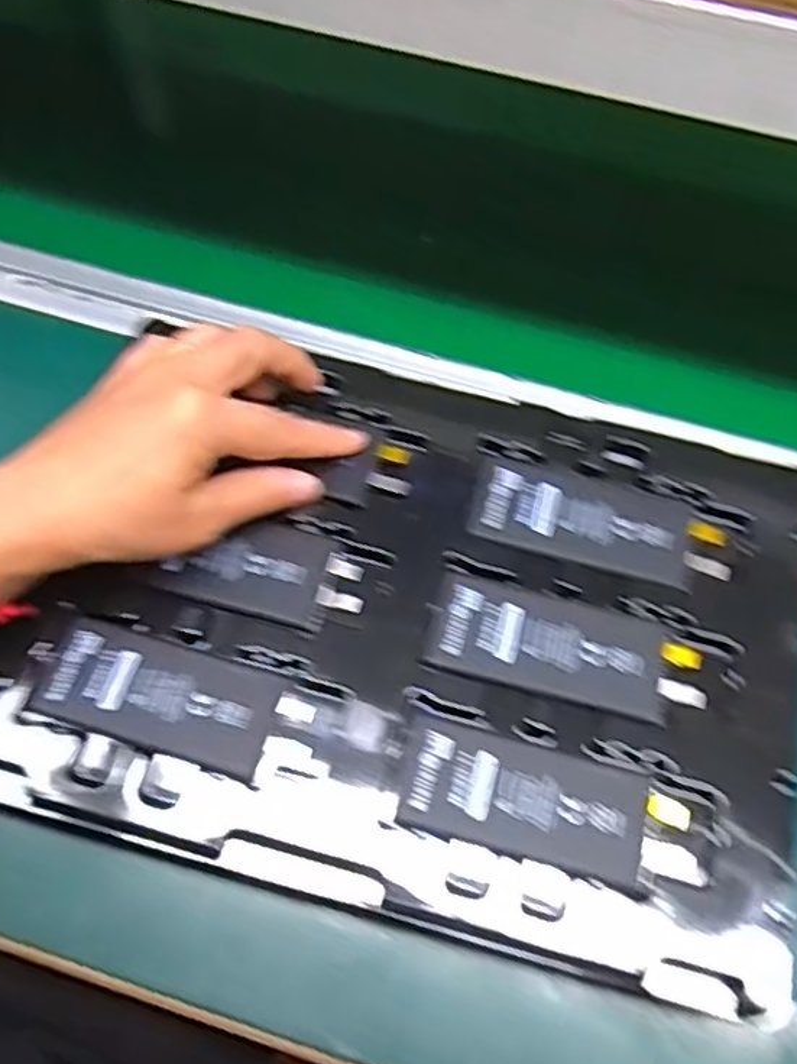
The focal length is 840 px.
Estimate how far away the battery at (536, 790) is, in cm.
32.3
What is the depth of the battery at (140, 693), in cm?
33.8
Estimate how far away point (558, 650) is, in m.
0.346
